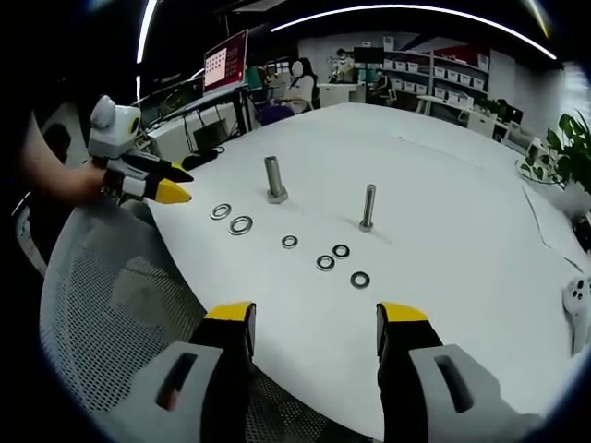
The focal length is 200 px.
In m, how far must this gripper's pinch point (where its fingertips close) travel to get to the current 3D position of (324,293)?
0.051

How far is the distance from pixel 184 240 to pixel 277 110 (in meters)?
2.425

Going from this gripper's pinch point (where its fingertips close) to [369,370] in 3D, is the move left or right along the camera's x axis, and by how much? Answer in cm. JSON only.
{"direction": "right", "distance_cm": 3.8}

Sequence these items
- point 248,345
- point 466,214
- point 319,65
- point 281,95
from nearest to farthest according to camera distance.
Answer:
point 248,345 → point 466,214 → point 281,95 → point 319,65

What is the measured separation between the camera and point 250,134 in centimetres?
62.1

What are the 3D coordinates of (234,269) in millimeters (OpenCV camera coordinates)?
(-84, 56, 205)

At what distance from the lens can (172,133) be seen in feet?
5.276

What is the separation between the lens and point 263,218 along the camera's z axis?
268 mm

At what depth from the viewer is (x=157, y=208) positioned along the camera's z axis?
32.9cm

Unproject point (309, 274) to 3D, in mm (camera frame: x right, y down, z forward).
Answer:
(2, 56, 194)

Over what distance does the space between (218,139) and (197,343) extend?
2.295 m

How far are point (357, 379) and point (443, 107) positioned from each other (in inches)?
188.31

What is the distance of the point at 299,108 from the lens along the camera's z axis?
2.174 meters

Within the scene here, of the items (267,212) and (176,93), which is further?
(176,93)

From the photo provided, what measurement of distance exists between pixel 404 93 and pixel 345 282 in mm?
5205

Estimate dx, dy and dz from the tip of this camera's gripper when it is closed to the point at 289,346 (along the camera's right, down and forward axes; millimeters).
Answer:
(-27, 51, 11)

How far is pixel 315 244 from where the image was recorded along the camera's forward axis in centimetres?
22.4

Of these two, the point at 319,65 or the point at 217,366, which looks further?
the point at 319,65

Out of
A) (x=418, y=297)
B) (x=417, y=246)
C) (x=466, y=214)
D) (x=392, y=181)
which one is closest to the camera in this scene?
(x=418, y=297)

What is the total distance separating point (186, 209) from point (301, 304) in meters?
0.273

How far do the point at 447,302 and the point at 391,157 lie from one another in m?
0.331

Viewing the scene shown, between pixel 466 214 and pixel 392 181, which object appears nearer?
pixel 466 214

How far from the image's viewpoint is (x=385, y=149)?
421 millimetres

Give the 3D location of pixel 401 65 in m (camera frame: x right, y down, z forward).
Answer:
(2.322, -3.845, 3.285)

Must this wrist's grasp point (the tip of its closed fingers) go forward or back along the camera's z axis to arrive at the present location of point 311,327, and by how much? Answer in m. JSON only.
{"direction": "forward", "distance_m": 0.024}

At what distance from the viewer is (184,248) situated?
0.234 metres

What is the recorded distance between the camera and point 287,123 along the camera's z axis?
683 millimetres
